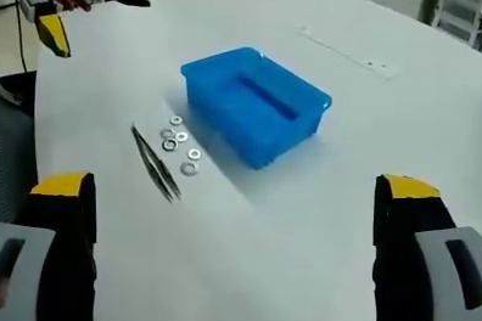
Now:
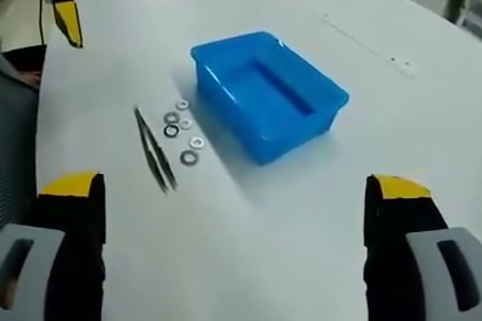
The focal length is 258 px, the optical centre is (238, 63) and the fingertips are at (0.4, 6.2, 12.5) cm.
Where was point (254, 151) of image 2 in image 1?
[249, 157]
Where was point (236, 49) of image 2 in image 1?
[223, 65]
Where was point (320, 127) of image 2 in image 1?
[307, 130]
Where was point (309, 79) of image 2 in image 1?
[293, 88]
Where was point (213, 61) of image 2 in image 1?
[202, 77]
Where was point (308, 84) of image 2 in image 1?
[292, 92]
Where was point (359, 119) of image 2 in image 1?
[343, 122]
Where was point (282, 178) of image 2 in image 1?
[278, 181]
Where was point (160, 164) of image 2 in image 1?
[163, 176]
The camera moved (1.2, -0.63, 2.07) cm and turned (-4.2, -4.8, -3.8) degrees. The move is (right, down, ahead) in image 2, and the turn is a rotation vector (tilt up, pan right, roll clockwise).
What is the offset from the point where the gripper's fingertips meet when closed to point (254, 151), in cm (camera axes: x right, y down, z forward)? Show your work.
Match in image 1: (249, 157)
Lens distortion: small
Without the rotation = (249, 157) rotated by (4.2, 4.8, 3.8) degrees = (265, 138)
Disparity in y = 138 - 151 = -13 px
Pixels from centre = 138 - 63 = 75 px
Depth = (focal length * move down - pixels from centre * move ahead) / disparity = (258 * (-0.63) - 75 * 2.07) / (-13) = (-162.54 - 155.25) / (-13) = -317.79 / (-13) = 24.4 cm
Right of the camera: about 1.6 cm
Down from the camera: about 8.8 cm
Offset = (right, down, depth) - fingertips = (1.6, 8.8, 24.4) - (0.4, 6.2, 12.5) = (1.2, 2.6, 11.9) cm
Between the fingers? no
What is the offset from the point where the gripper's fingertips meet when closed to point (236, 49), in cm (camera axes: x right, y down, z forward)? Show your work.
Match in image 1: (223, 65)
Lens distortion: small
Without the rotation = (223, 65) rotated by (4.2, 4.8, 3.8) degrees = (245, 46)
Disparity in x = 245 - 236 = 9 px, too small to triangulate
Depth by eye: about 35.8 cm
Right of the camera = (x - centre x) * depth / focal length = (236 - 238) * 35.8 / 258 = -0.3 cm
Down from the camera = (y - centre y) * depth / focal length = (49 - 63) * 35.8 / 258 = -1.9 cm
Offset = (right, down, depth) - fingertips = (-0.3, -1.9, 35.8) - (0.4, 6.2, 12.5) = (-0.7, -8.1, 23.3) cm
Between the fingers? no
